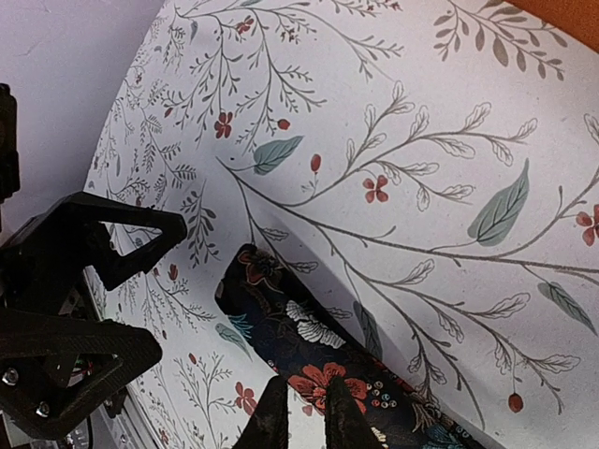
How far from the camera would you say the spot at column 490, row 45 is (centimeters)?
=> 10.0 cm
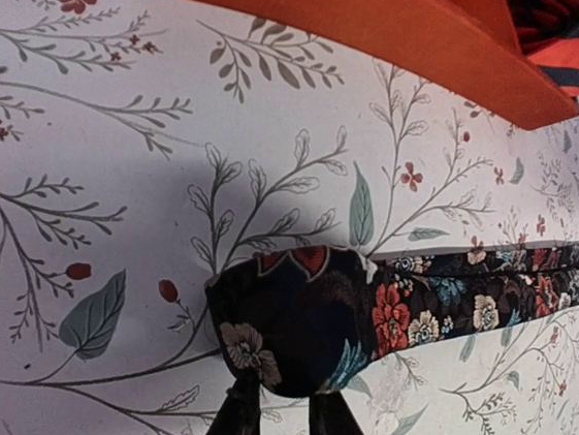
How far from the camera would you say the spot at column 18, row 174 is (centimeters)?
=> 9.2 cm
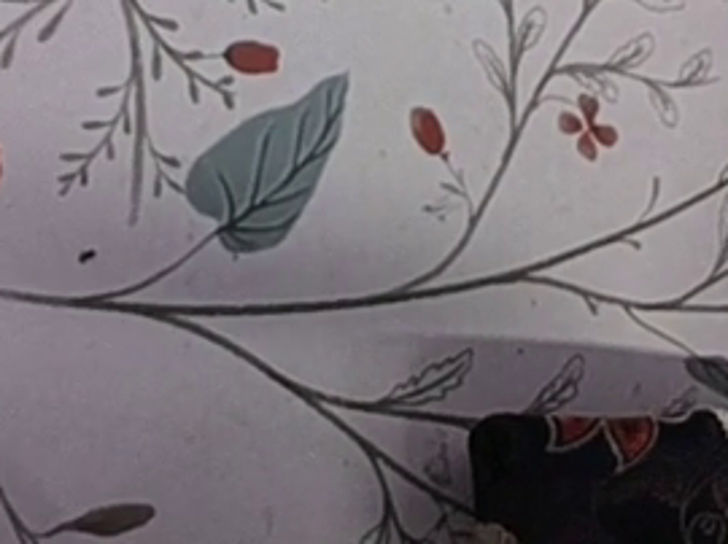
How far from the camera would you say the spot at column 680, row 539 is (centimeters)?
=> 12.8 cm
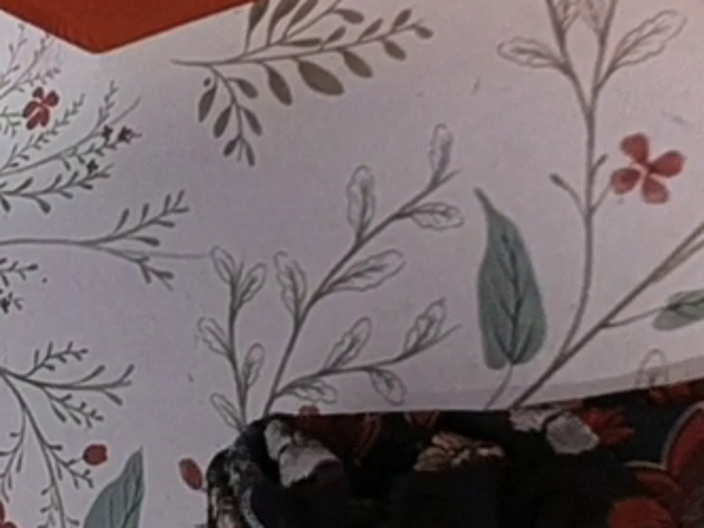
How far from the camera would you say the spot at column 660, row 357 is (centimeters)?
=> 12.6 cm
